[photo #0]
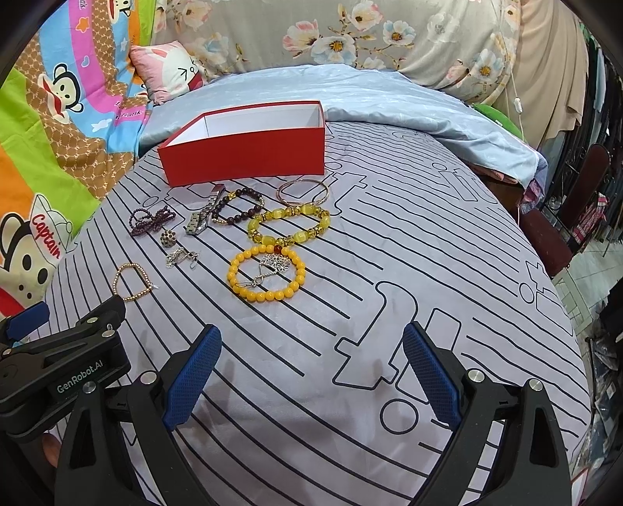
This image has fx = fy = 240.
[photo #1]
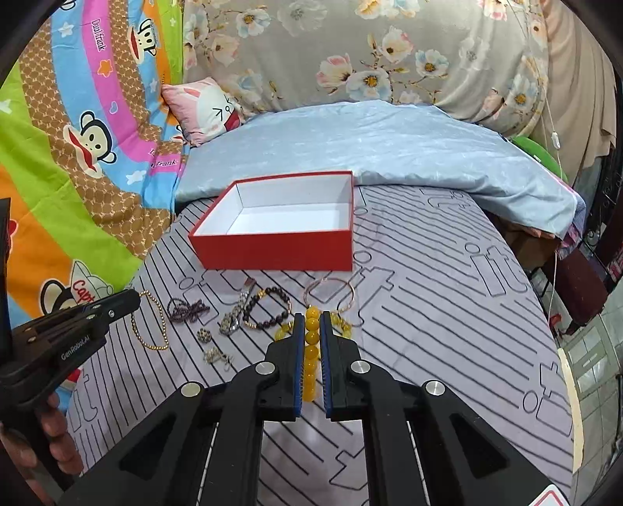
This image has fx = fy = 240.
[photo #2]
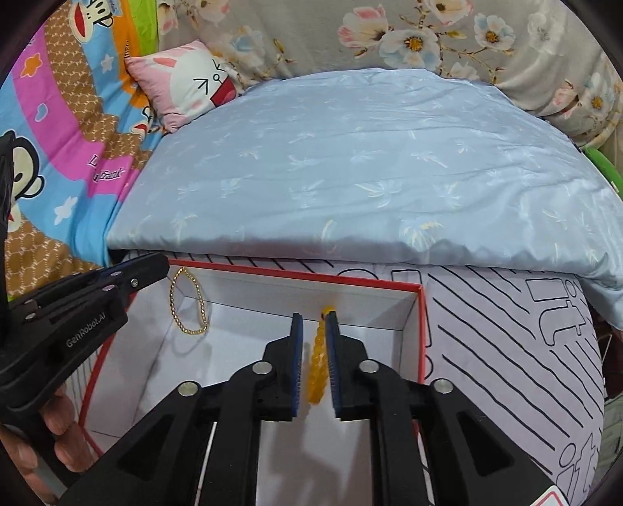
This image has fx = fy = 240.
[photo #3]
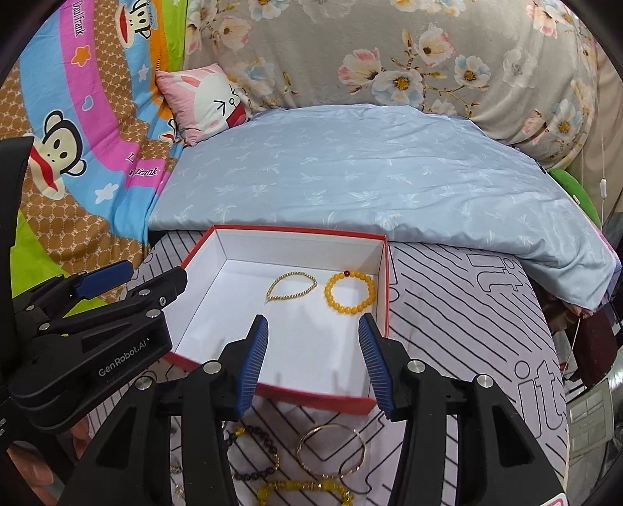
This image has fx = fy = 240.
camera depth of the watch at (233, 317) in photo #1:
0.278 metres
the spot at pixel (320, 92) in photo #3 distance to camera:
0.850 metres
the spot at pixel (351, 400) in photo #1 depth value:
0.062 metres
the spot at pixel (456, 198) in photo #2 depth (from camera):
0.219 metres
